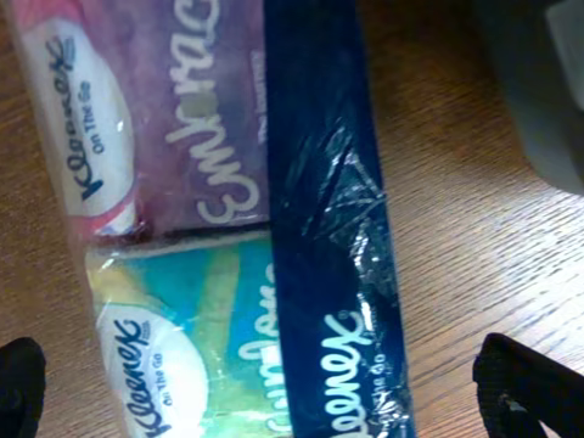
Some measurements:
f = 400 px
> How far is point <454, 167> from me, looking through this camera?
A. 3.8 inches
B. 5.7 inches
B
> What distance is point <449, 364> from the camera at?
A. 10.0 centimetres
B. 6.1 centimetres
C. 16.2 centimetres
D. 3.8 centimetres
C
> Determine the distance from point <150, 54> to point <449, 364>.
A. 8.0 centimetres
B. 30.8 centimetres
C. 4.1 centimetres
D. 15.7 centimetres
D
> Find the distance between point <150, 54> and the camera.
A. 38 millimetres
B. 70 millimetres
B
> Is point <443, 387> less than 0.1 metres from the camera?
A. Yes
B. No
B
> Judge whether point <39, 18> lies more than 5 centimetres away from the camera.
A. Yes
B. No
A
